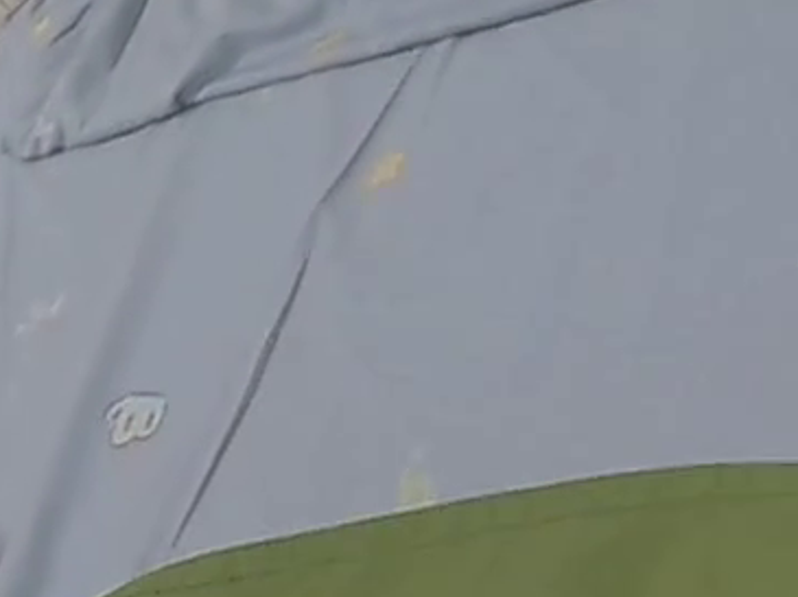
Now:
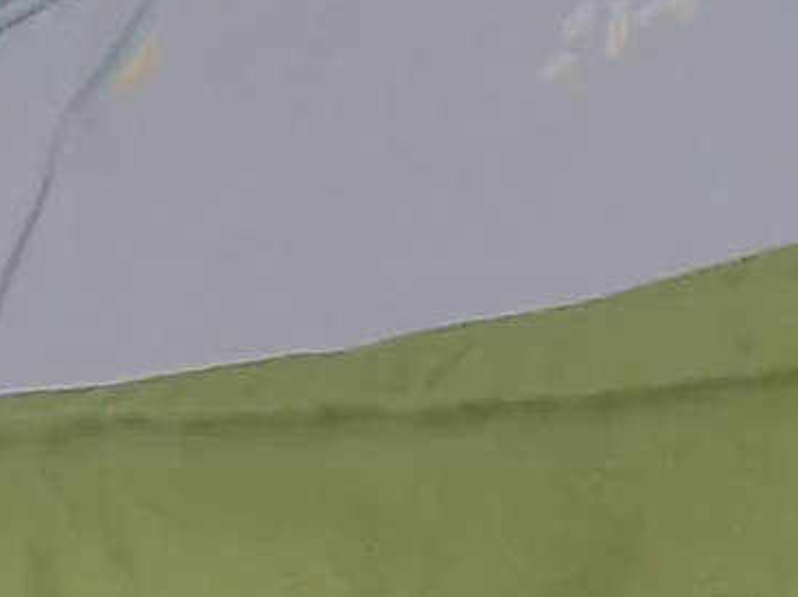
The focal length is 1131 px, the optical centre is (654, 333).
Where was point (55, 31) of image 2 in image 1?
[282, 116]
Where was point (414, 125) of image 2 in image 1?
[682, 286]
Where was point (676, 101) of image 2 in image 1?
out of view
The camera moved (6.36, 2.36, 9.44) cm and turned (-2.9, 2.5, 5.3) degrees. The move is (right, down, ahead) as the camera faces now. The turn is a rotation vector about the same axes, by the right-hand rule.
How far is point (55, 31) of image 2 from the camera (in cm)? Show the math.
Match in image 1: (282, 116)
Lens distortion: too large to triangulate
Estimated depth ≈ 61.5 cm
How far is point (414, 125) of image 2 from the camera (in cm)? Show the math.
Match in image 1: (682, 286)
Lens distortion: small
Without the rotation = (682, 286) rotated by (2.9, -2.5, -5.3) degrees = (626, 228)
Shift in x = 626 − 414 = 212 px
Pixels from centre = 626 − 654 = -28 px
Depth = (focal length × move right − pixels from centre × move ahead) / shift = (1131 × 6.36 − (-28) × 9.44) / 212 = (7193.16 − (-264.32)) / 212 = 7457.48 / 212 = 35.2 cm
